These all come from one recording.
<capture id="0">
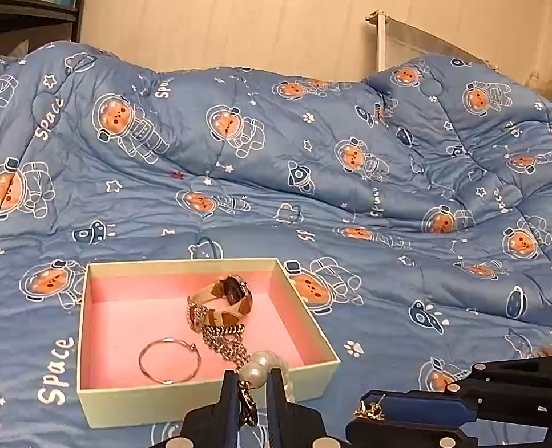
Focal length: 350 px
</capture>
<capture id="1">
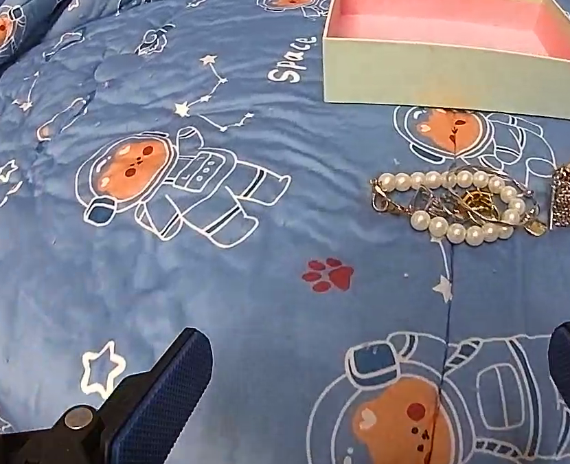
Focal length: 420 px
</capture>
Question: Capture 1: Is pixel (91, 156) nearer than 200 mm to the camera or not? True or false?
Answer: false

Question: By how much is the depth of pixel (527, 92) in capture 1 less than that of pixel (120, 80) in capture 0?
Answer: 248 mm

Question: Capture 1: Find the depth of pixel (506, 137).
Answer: ~234 mm

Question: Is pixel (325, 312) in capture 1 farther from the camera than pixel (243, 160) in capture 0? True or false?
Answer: false

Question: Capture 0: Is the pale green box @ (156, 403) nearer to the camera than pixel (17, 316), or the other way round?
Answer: the pale green box @ (156, 403)

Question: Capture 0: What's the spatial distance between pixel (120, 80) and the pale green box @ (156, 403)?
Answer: ~476 mm

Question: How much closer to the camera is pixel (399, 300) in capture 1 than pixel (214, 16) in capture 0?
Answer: 1008 mm

